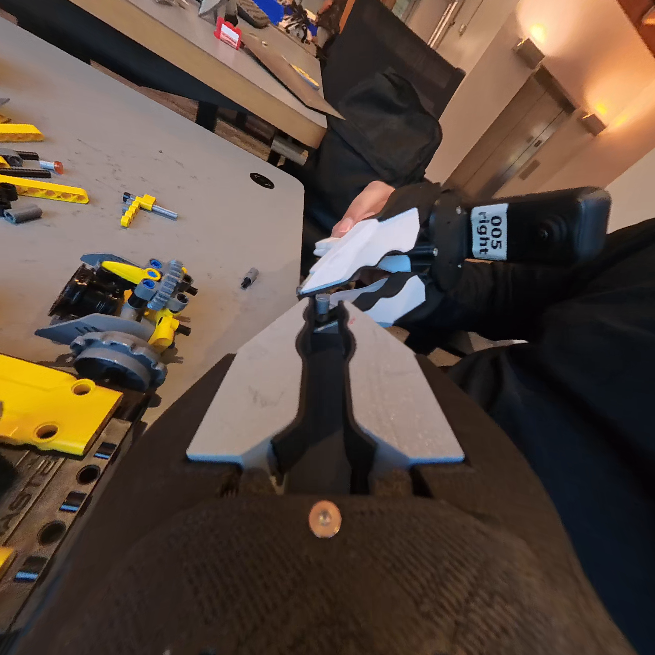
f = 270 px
Pixel (630, 103) or pixel (435, 48): which one is nearer the camera? Use a full sentence.
Weighing pixel (630, 103) against pixel (435, 48) for camera distance, the nearer is pixel (630, 103).
Estimate how far from the lens pixel (573, 88) is. Use a full sentence.
By my estimate, pixel (573, 88) is 3.82 m from the camera.
Which of pixel (67, 121) and pixel (652, 197) is at the greater distance from the camera? Use a full sentence.
Of pixel (67, 121) and pixel (652, 197), the more distant from the viewpoint is pixel (652, 197).
the depth at pixel (369, 280)? Use a full sentence.
The range from the camera to pixel (369, 280) is 0.23 m.
In this photo, does pixel (643, 93) lie less than 7.4 m from the point the shot was taken from?
Yes
Please compute the straight-line distance between pixel (369, 280) and pixel (652, 197). Use a full sentence.
The direct distance between pixel (369, 280) and pixel (652, 197) works out to 3.36 m.
